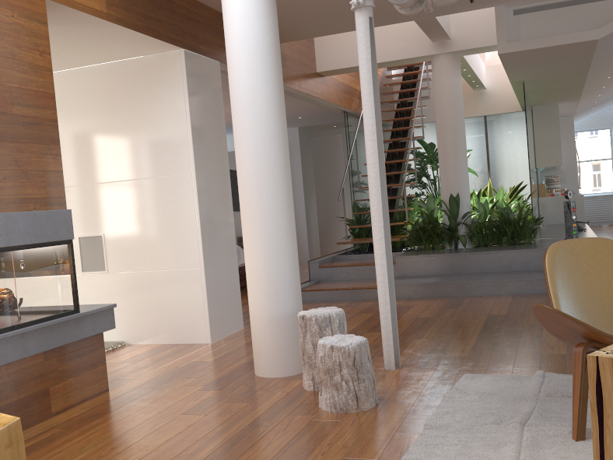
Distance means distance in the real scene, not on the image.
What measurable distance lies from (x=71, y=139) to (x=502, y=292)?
4.10 metres

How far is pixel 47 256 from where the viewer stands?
3719 millimetres

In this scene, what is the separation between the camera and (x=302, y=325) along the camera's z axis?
377 centimetres

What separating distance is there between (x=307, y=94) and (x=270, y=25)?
3.89 meters

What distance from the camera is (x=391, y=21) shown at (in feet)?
22.0

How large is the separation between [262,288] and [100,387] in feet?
3.65

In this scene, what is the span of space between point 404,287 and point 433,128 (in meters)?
5.98

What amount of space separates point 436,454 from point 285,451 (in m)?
0.63

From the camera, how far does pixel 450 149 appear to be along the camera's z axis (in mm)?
7811

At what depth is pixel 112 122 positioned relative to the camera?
5.54 m

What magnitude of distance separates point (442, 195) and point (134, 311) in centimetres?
394

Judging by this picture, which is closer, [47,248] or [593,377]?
[593,377]

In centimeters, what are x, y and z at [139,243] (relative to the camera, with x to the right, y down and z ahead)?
(-134, 11, 553)

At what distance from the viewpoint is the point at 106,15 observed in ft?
14.3

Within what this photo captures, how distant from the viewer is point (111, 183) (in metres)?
5.58

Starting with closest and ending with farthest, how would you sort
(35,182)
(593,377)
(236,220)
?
(593,377)
(35,182)
(236,220)

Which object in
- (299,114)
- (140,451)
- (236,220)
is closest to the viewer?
(140,451)

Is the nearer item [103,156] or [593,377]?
[593,377]

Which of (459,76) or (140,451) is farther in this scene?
(459,76)

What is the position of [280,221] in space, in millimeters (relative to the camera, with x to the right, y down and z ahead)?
(-154, -50, 4091)

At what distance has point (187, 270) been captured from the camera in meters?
5.39

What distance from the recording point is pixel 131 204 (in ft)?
18.1

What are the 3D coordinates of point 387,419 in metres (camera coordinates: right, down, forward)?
(0.37, 0.87, 3.15)
